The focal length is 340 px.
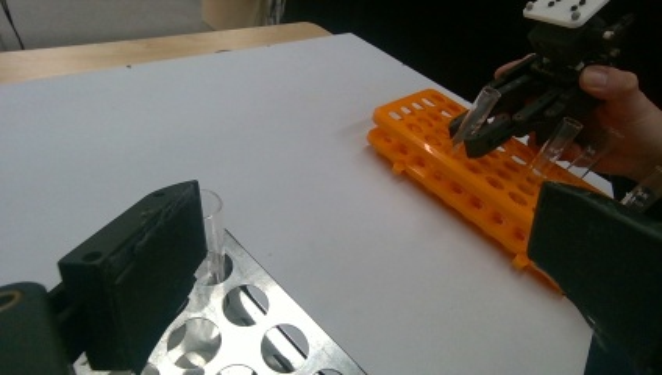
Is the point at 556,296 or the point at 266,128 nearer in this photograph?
the point at 556,296

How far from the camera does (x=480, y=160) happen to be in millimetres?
321

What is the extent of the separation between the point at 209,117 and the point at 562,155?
343 millimetres

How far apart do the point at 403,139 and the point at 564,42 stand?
0.476 feet

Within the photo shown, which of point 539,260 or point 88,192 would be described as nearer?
point 539,260

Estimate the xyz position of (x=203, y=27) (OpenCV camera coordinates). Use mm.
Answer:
(-771, -969, 2040)

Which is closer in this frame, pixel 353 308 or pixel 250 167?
pixel 353 308

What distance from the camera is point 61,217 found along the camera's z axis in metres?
0.227

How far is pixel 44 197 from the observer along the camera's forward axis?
0.234 m

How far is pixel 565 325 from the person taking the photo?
267 millimetres

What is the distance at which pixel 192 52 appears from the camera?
1.561 feet

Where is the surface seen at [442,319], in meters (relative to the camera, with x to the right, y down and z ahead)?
(0.080, 0.095, 0.244)

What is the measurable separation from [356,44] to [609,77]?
413mm

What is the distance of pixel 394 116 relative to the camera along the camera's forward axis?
1.135 feet

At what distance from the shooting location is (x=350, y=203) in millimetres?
306

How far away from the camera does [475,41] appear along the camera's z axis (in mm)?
1044

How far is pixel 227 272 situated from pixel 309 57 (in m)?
0.430

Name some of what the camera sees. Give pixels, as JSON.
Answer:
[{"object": "tube", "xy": [211, 235]}]
